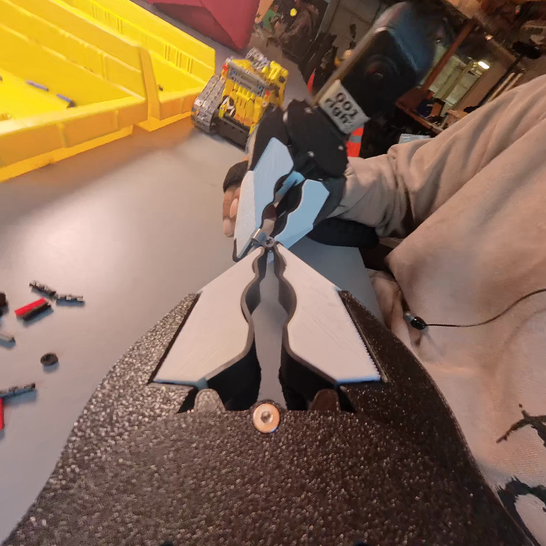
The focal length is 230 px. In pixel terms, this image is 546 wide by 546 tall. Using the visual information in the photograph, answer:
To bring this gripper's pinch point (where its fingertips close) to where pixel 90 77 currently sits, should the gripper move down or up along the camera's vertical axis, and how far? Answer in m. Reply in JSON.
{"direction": "up", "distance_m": 0.243}

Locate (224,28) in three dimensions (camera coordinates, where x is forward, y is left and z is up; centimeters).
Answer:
(71.7, 15.1, 76.5)

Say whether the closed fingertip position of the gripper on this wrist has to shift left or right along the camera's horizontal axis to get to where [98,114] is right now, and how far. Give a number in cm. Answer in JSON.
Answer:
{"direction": "left", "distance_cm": 19.0}

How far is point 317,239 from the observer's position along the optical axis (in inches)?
13.48

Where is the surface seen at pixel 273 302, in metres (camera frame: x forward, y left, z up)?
(0.243, -0.001, -0.031)

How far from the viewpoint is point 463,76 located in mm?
4631

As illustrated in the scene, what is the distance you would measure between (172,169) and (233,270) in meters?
0.285

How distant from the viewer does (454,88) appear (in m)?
4.713

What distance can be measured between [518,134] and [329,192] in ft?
0.780

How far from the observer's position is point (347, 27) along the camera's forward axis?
4.451 m

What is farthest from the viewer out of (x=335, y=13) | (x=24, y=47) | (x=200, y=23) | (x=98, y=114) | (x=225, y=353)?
(x=335, y=13)

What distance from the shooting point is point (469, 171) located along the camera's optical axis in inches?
11.39

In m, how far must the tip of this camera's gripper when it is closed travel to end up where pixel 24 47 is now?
0.446

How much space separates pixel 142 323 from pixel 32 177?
7.72 inches

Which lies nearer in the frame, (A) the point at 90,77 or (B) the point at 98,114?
(B) the point at 98,114

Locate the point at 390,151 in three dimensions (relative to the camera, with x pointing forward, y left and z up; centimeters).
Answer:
(39.0, -20.0, 20.7)

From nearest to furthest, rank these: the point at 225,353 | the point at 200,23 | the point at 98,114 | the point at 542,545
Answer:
1. the point at 225,353
2. the point at 542,545
3. the point at 98,114
4. the point at 200,23

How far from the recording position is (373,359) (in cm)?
7.0

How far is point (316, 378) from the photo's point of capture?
6.7 centimetres

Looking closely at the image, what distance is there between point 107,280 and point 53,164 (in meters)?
0.166

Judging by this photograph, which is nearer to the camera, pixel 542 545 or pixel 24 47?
pixel 542 545

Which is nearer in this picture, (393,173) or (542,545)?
(542,545)

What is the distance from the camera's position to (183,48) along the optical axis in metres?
0.435

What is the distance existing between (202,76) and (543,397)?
64.9 cm

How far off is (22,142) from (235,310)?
0.843 ft

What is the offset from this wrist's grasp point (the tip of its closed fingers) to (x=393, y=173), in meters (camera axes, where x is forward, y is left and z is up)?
(0.210, -0.191, 0.143)

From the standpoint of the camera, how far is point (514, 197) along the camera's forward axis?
0.703 feet
